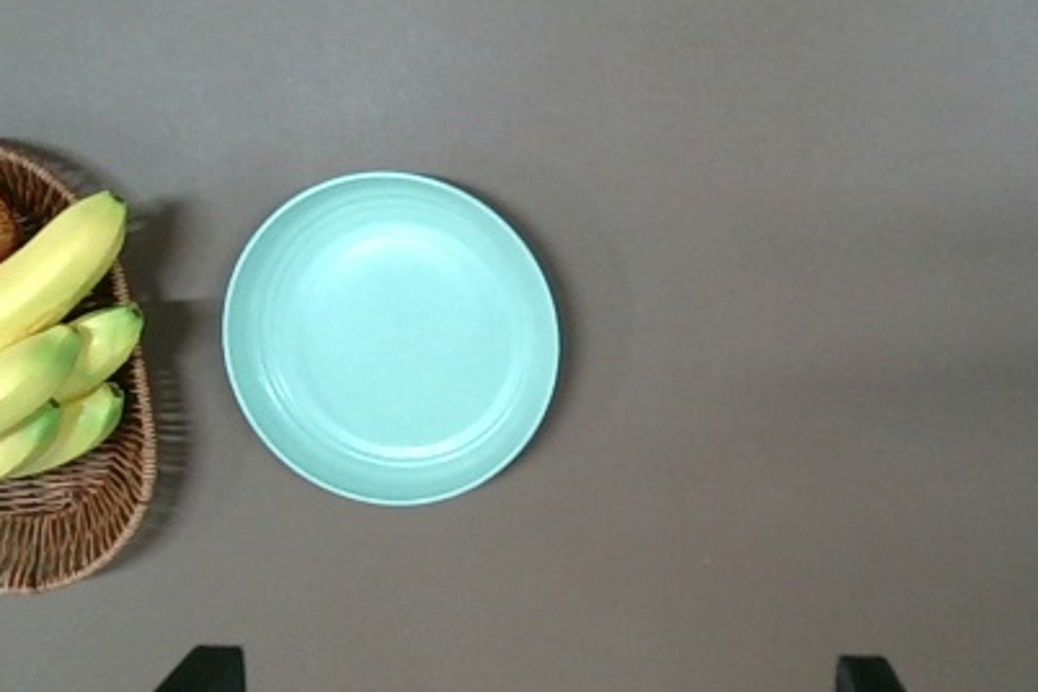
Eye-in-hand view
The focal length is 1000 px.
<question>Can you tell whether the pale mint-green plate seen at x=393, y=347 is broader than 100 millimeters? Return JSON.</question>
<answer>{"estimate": true}</answer>
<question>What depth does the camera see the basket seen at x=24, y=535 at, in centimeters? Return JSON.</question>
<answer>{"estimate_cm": 63.0}</answer>
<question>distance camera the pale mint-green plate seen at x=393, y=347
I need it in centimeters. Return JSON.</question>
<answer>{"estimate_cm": 60.7}</answer>
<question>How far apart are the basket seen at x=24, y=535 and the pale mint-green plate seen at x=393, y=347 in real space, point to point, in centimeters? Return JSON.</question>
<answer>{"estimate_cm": 26.9}</answer>
